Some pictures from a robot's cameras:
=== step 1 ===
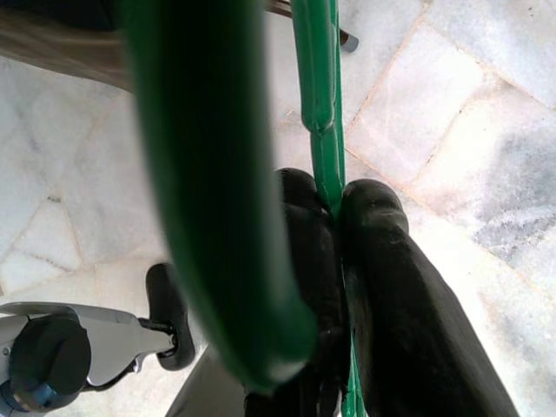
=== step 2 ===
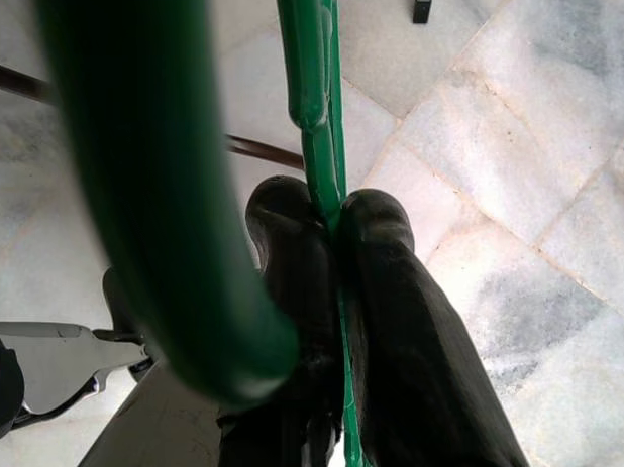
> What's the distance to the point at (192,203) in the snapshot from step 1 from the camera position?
Close to 6.0 cm.
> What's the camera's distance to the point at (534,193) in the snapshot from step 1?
It's about 58.6 cm away.
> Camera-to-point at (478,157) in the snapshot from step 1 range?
Around 59.9 cm.
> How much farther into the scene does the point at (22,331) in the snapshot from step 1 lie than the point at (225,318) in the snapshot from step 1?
25.8 cm behind.
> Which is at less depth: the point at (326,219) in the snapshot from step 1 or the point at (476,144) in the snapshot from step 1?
The nearer one is the point at (326,219) in the snapshot from step 1.
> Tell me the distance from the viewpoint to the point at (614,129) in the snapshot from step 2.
Somewhere near 61.3 cm.
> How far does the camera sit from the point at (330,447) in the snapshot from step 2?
That's 7.1 cm.
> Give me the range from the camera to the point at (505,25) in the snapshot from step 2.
The camera is 61.5 cm from the point at (505,25) in the snapshot from step 2.
